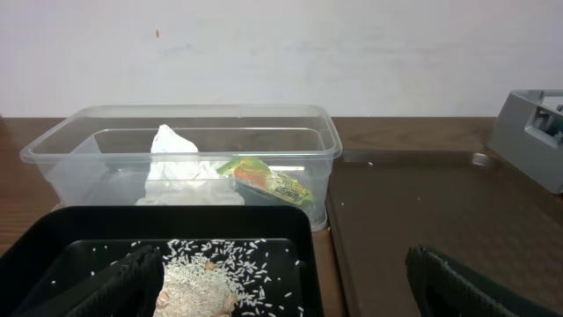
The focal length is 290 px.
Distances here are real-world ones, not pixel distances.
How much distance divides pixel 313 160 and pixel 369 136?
0.995ft

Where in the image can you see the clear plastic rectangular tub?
[79,176]

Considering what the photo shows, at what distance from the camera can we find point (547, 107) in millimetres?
417

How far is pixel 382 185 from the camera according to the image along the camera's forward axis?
41.2 cm

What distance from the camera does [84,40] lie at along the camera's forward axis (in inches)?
20.83

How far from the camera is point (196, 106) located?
39.3 cm

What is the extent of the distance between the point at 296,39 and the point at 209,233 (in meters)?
0.40

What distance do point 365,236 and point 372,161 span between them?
0.566 feet

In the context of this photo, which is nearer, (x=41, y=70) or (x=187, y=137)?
(x=187, y=137)

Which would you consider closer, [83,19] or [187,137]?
[187,137]

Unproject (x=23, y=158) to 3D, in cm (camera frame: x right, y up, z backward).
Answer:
(-24.8, 0.0, -26.9)

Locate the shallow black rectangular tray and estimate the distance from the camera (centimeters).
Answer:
(176, 216), 30.8 centimeters

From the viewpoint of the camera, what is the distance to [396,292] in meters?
0.27

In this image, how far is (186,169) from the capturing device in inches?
11.40

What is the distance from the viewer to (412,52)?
569 mm

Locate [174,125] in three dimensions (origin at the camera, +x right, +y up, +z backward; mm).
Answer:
(-152, 47, -398)

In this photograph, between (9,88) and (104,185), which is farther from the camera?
(9,88)

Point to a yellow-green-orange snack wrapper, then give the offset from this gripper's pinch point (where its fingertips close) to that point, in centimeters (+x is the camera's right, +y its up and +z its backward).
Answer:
(267,180), offset (-1.5, 1.2, -20.6)

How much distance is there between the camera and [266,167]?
11.34 inches

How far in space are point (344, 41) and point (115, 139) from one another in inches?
17.08
